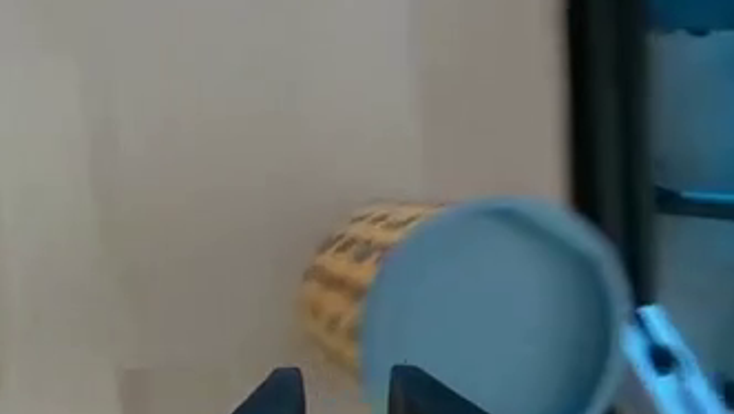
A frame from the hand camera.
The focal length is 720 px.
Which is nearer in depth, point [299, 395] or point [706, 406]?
Point [299, 395]
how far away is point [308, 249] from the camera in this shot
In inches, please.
8.3 in
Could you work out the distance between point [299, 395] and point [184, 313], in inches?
4.6 in
